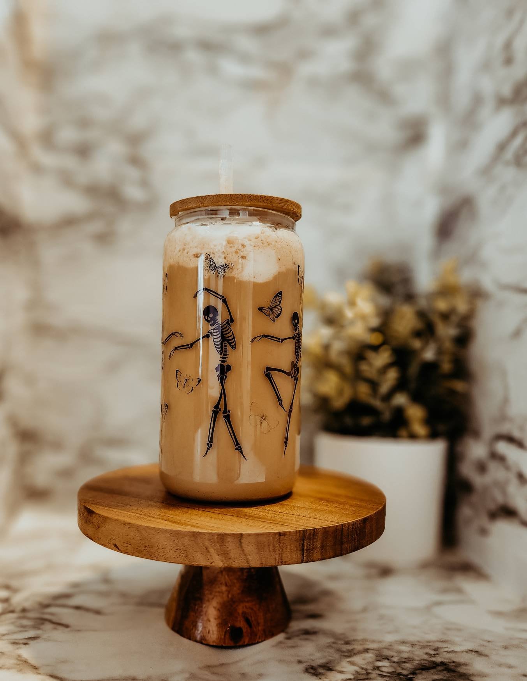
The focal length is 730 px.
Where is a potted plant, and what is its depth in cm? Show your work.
Pixel: (393, 396)
Endpoints: (385, 263), (399, 565)
Size in pixels = sqrt((399 - 385)**2 + (565 - 263)**2) = 302 px
True size ~ 22.7 cm
Depth = focal length * true size / size in pixels = 730 * 22.7 / 302 = 54.9 cm
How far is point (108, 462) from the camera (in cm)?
60.6
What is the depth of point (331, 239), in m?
0.618
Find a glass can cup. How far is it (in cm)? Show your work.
Pixel: (230, 349)
Endpoints: (227, 499), (235, 197)
Size in pixels = sqrt((235 - 227)**2 + (499 - 197)**2) = 302 px
True size ~ 16.0 cm
Depth = focal length * true size / size in pixels = 730 * 16.0 / 302 = 38.7 cm
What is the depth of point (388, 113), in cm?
61.7
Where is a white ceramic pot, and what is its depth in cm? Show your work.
Pixel: (399, 487)
Endpoints: (348, 435), (436, 552)
Size in pixels = sqrt((436 - 348)**2 + (552 - 435)**2) = 146 px
True size ~ 10.7 cm
Depth = focal length * true size / size in pixels = 730 * 10.7 / 146 = 53.5 cm
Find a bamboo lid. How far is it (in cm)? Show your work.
Pixel: (238, 201)
Endpoints: (171, 203), (301, 206)
Size in pixels = sqrt((301 - 171)**2 + (206 - 203)**2) = 130 px
True size ~ 6.9 cm
Depth = focal length * true size / size in pixels = 730 * 6.9 / 130 = 38.7 cm
